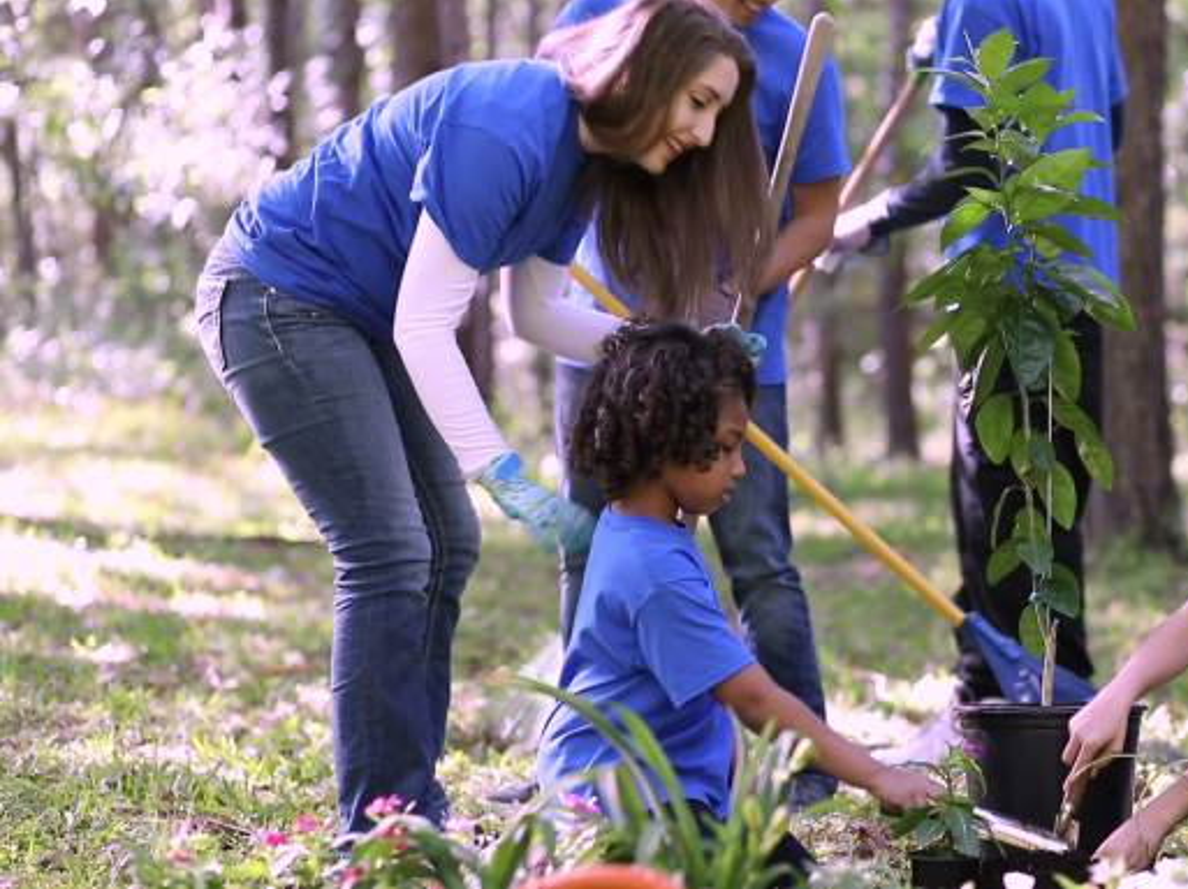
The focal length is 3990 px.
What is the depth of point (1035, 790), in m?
6.848
